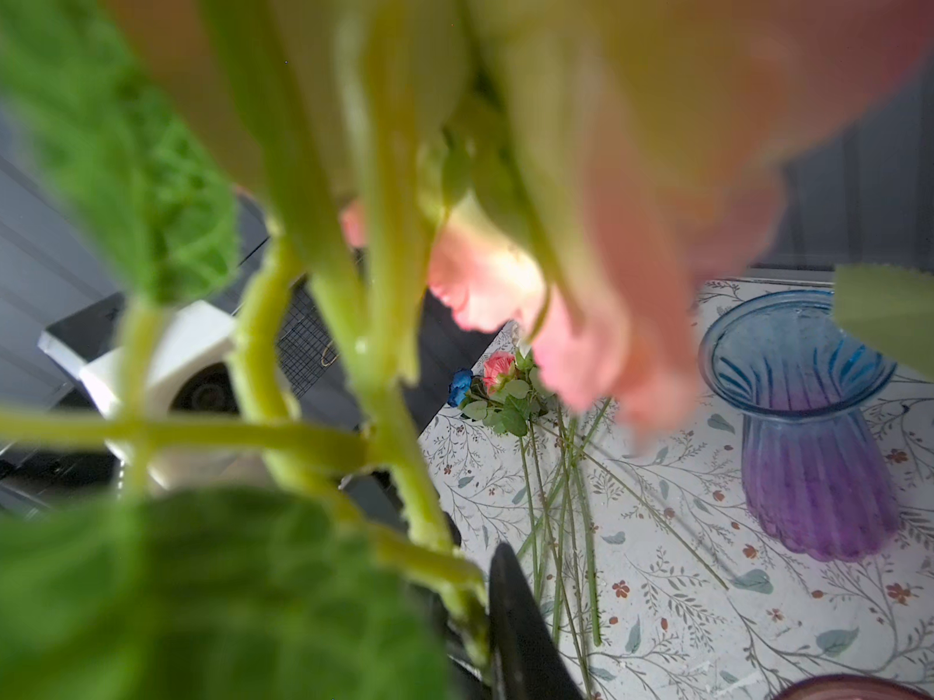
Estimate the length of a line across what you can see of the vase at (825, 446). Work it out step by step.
True span: about 22.5 cm
Opposite edges: (772, 293), (863, 556)
Apparent span = sqrt((863 - 772)^2 + (556 - 293)^2) = 278 px
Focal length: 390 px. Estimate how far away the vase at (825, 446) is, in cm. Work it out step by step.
Distance from the camera = focal length * true span / apparent span = 390 * 22.5 / 278 = 31.6 cm
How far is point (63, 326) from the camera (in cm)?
9.2
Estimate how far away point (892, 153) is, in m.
0.401
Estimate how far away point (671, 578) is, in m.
0.400
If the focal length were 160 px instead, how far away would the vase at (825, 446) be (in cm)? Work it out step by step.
Distance from the camera = focal length * true span / apparent span = 160 * 22.5 / 278 = 12.9 cm
